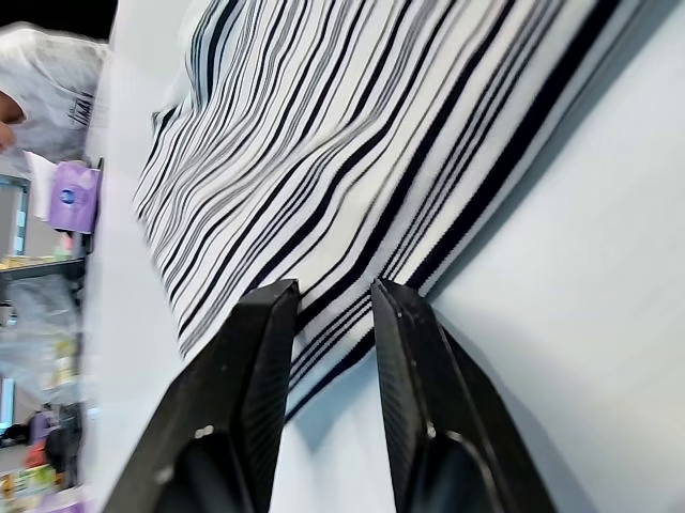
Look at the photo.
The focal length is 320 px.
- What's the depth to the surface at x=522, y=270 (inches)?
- roughly 3 in
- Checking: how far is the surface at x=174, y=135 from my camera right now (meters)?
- roughly 0.25 m
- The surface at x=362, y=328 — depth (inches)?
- roughly 4 in
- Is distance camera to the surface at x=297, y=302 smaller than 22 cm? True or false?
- true
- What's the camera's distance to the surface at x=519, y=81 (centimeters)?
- roughly 8 cm
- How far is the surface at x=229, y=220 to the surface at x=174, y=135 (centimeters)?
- roughly 13 cm
